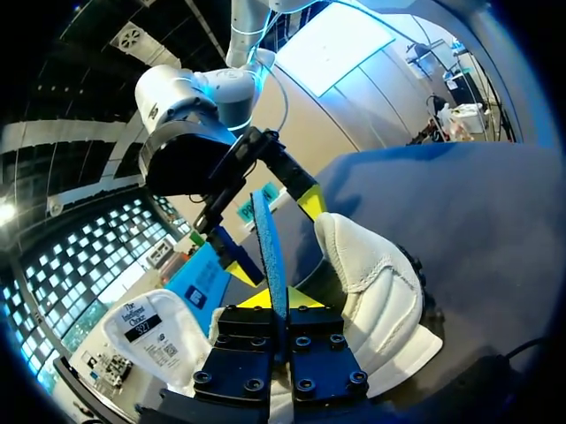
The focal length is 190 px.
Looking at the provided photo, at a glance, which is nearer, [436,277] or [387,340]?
[387,340]

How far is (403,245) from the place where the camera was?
184 millimetres

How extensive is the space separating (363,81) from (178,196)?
2.880m

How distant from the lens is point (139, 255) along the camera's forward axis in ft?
16.869

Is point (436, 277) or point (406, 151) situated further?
point (406, 151)

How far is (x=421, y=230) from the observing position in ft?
0.572

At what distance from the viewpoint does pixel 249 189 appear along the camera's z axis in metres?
2.263

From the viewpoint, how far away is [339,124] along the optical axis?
73.27 inches

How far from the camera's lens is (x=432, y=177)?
21.4cm

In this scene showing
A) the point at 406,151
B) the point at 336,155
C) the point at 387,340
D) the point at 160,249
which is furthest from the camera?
the point at 160,249

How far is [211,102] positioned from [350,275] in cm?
23.5

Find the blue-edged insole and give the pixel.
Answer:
(270, 256)

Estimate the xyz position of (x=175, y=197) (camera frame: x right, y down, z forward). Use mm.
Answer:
(-1533, -272, 2388)

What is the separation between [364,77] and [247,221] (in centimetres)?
217.5

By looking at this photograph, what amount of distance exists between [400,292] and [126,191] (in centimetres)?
848.2

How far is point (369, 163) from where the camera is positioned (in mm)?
468

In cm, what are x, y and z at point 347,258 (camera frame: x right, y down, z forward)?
(3.1, 2.0, 8.2)

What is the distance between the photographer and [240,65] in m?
0.455
